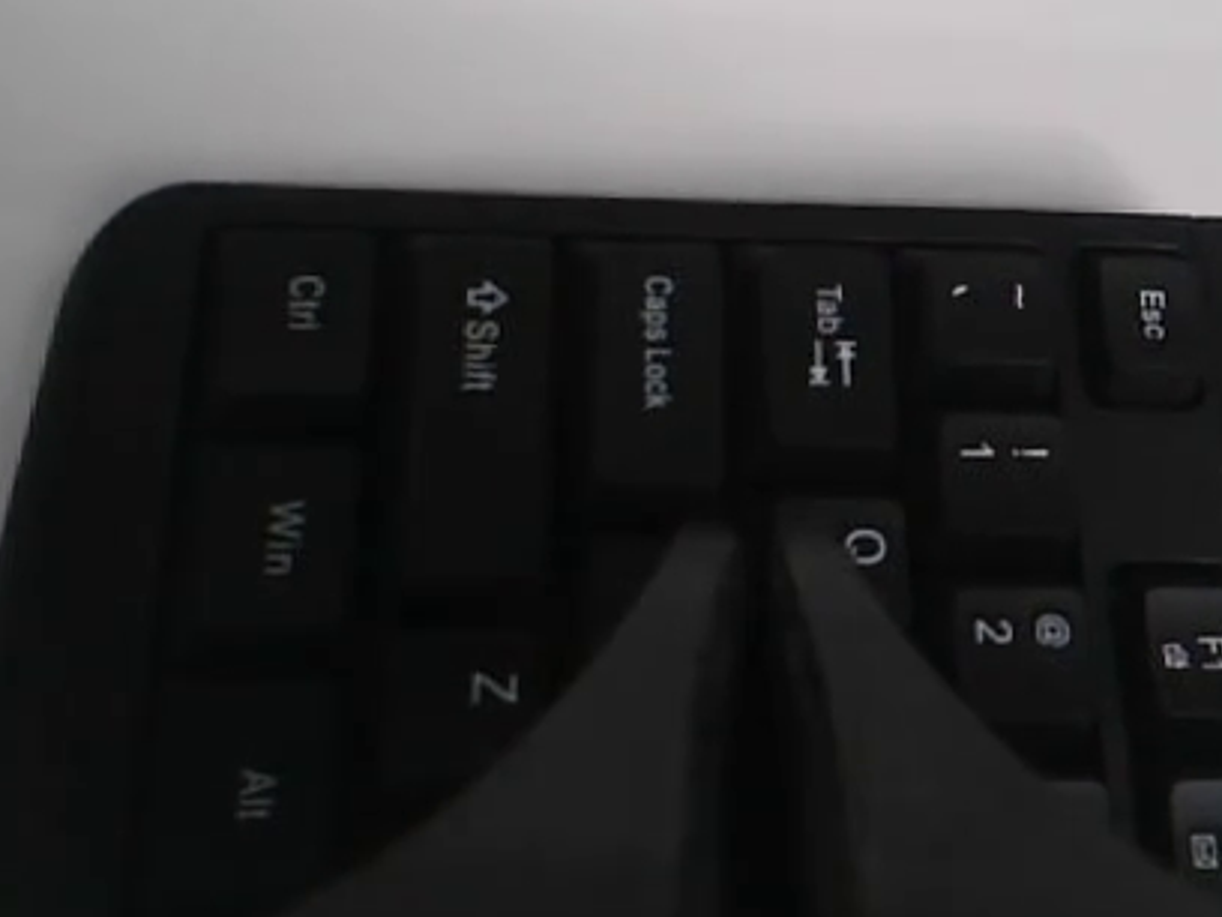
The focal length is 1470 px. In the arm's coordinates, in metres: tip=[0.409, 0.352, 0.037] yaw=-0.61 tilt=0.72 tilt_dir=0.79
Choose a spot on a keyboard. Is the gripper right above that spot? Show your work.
Keyboard: pixel (372, 448)
Spot straight below the gripper: (676, 743)
Error right in the image ≈ -0.035 m
Error up in the image ≈ 0.028 m
Image right, in the arm's axes = (cos(yaw), sin(yaw)) = (cos(-0.61), sin(-0.61)) = (0.820, -0.573)
Image up, in the arm's axes = (-sin(yaw), cos(yaw)) = (0.573, 0.820)
Move = error right × image right + error up × image up = -0.035 × (0.820, -0.573) + 0.028 × (0.573, 0.820) = (-0.013, 0.043) m
New position = tip + move = (0.409, 0.352) + (-0.013, 0.043) = (0.396, 0.395) m
Distance to move = √((-0.013)² + 0.043²) = 0.045 m
Lined up (within 0.02 m)? 0.045 ≥ 0.02, so no
